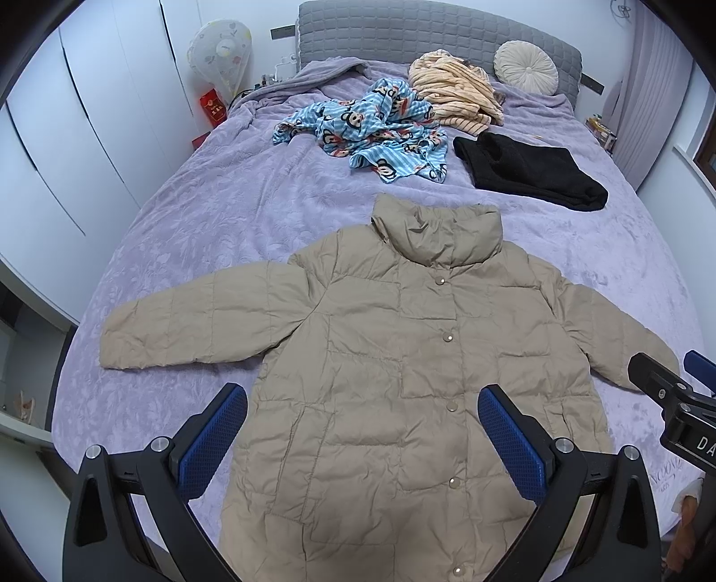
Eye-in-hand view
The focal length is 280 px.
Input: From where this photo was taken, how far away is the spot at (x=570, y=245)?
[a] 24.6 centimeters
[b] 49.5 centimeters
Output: [b]
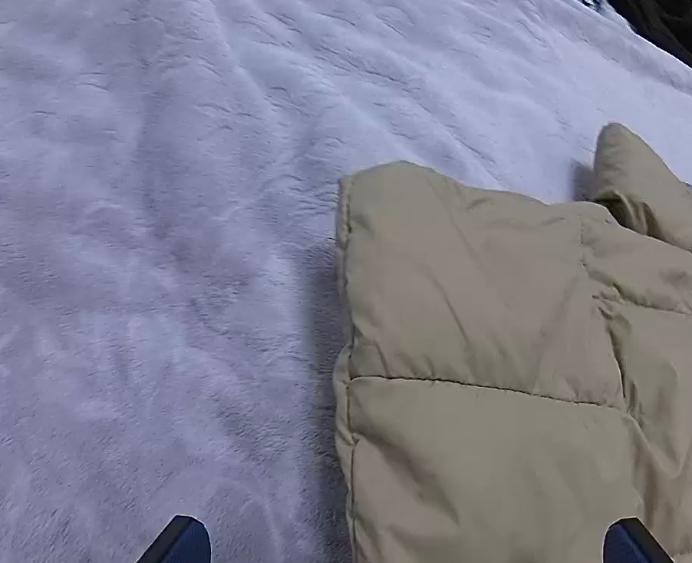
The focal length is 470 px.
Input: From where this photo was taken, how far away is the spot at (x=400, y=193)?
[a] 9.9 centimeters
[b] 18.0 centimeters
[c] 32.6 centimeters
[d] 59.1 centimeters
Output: [b]
